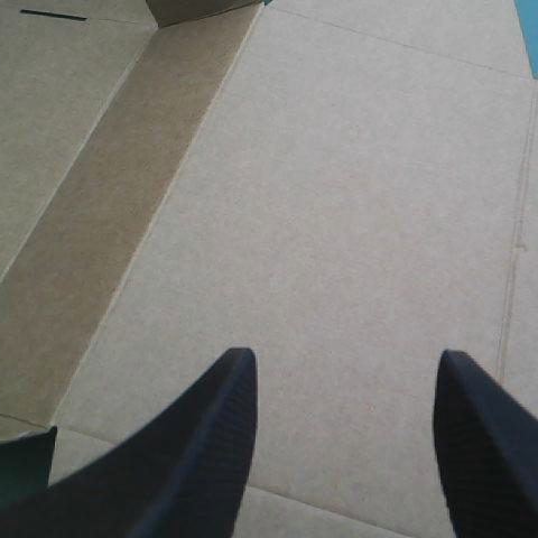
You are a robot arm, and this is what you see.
[INFO] the flat lid board near <352, 191> lateral offset from jaws: right by 5 mm
[INFO] approach-axis distance from fingertips to the flat lid board near <352, 191>: 203 mm
